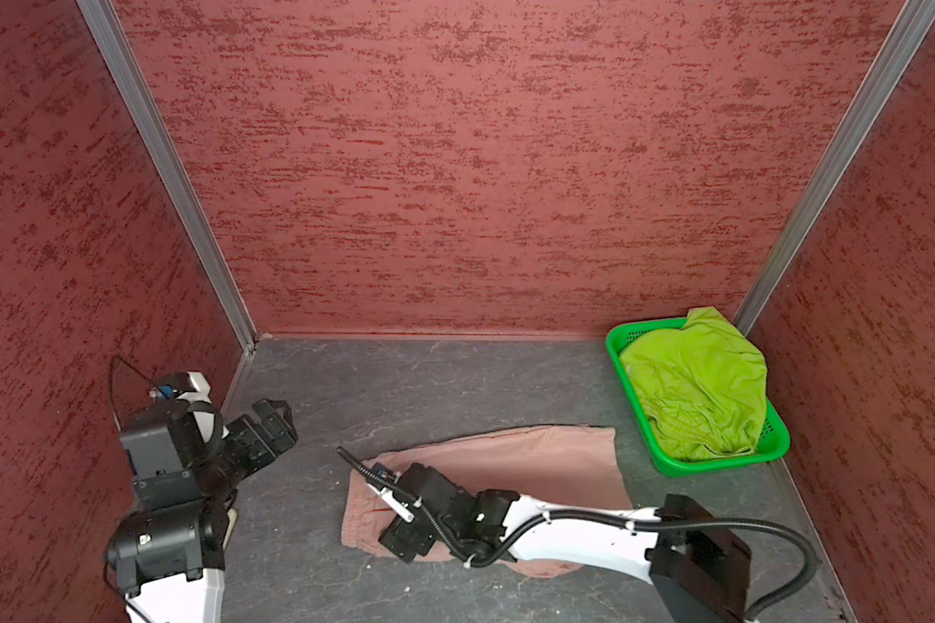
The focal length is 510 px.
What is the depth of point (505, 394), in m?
1.12
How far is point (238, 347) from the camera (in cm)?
126.1
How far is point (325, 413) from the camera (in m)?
1.10
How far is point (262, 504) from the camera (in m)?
0.96
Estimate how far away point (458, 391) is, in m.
1.14
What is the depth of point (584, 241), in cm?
105.6
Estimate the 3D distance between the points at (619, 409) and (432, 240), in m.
0.54
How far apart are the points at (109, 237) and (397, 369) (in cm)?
58.8
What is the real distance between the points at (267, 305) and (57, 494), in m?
0.61
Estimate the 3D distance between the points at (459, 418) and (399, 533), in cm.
37.3
